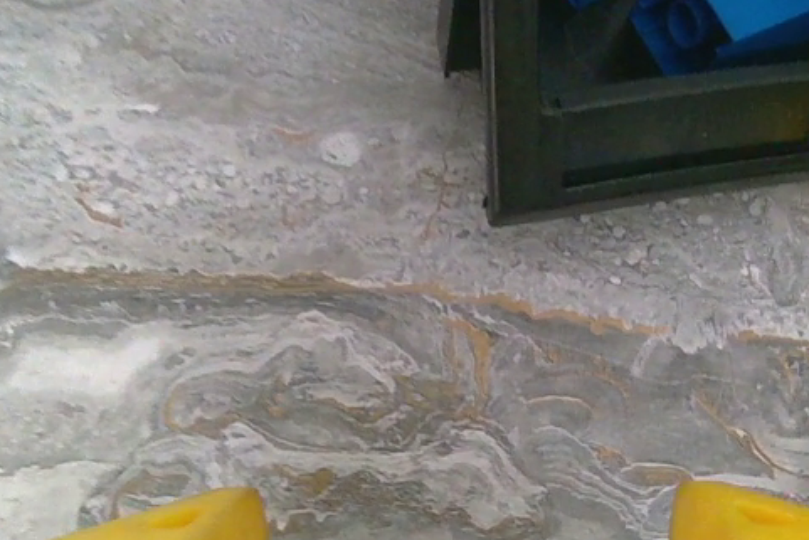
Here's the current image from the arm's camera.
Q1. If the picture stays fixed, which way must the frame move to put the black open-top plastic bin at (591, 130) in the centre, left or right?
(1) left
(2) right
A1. (2) right

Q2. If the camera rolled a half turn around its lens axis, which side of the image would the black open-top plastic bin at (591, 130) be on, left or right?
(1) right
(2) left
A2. (2) left

